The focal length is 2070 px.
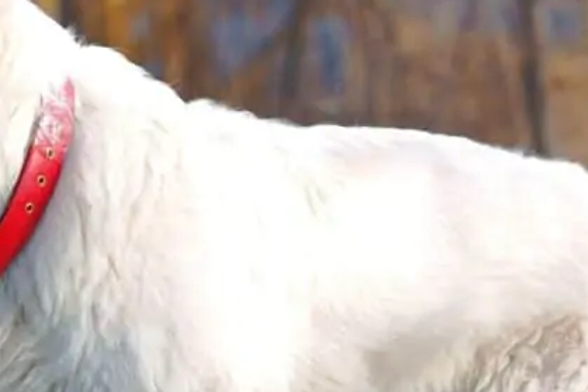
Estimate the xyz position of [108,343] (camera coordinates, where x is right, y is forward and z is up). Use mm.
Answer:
(-381, 4257, -304)

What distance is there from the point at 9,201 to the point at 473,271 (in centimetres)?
112

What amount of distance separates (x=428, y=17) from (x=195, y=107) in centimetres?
696

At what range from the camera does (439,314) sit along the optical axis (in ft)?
15.7

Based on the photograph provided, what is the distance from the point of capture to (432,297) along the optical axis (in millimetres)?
4760

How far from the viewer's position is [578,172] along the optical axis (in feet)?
16.7

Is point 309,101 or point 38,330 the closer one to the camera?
point 38,330

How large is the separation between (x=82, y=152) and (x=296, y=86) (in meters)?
7.74

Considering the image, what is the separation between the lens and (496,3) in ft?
36.7

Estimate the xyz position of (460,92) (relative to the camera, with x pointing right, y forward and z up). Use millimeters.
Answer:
(878, 11058, 547)

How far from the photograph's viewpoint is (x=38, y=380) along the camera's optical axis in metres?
4.31

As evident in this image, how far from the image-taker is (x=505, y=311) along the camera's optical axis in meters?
4.84

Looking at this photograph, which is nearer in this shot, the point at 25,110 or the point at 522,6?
the point at 25,110

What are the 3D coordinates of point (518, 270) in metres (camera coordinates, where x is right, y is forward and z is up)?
(0.52, 4.84, -0.17)

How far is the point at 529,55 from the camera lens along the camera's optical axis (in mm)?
10498

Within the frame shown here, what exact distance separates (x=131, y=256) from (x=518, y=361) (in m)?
1.08

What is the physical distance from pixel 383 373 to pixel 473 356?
0.82 feet

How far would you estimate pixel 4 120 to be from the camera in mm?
4332

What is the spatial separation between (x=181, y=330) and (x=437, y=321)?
0.75 meters

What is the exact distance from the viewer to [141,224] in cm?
436
